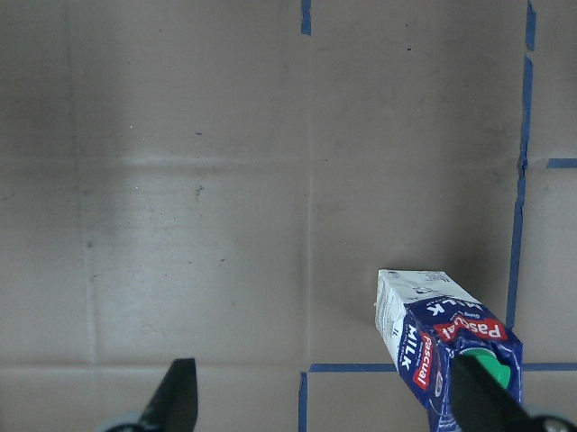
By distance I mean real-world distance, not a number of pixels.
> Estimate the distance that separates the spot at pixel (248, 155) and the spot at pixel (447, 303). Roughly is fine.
Around 0.25m.
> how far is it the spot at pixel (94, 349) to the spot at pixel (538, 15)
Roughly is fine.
About 0.61m.
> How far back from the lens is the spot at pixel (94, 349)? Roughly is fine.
Maybe 0.48m.
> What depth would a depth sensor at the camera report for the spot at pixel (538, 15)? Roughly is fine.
0.44m.
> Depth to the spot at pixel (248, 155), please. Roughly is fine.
Maybe 0.45m.
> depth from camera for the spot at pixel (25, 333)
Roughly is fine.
About 0.48m.
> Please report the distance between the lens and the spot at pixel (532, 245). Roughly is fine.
Roughly 0.47m from the viewpoint.
